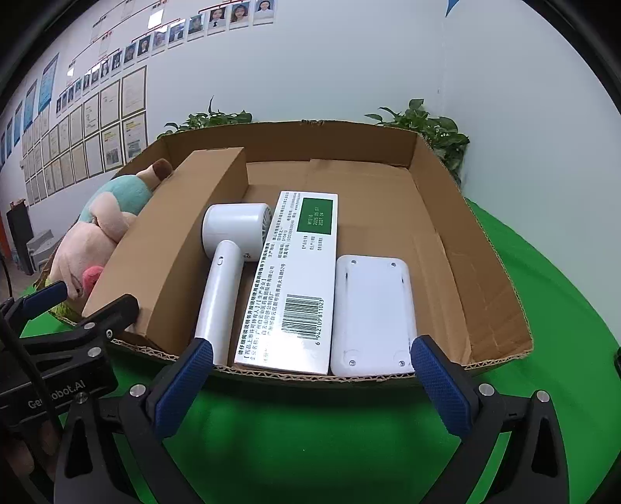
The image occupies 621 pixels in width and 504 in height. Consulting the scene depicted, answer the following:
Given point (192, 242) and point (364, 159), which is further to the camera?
point (364, 159)

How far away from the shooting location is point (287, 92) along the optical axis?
3.344 ft

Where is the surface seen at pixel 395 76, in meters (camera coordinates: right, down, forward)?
(0.450, -1.020, 0.912)

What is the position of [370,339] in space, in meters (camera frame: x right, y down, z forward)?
(0.043, 0.052, 0.164)

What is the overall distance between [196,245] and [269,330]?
112 mm

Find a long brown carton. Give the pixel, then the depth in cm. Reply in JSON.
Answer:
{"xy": [174, 232], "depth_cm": 19.2}

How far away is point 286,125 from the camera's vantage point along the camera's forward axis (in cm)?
35.3

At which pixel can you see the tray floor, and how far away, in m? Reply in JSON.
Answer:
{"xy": [388, 201], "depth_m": 0.330}

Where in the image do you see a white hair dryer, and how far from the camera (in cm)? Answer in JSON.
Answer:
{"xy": [228, 263], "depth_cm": 20.3}

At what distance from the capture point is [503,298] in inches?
6.23

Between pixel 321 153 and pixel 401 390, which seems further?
pixel 321 153

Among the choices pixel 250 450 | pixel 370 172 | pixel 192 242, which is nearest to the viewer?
pixel 250 450

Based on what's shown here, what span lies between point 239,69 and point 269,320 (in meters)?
1.410

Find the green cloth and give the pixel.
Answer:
[543,291]

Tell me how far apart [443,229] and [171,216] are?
32.2 cm

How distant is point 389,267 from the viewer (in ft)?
0.693

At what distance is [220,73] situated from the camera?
93.9 centimetres

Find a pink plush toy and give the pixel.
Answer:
(96, 237)

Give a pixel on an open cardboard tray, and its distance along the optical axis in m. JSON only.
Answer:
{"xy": [446, 216], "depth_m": 0.271}

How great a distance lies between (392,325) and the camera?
172mm

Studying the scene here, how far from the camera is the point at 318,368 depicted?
0.144 meters

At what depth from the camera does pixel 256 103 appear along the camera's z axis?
1061mm

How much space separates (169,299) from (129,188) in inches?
6.58
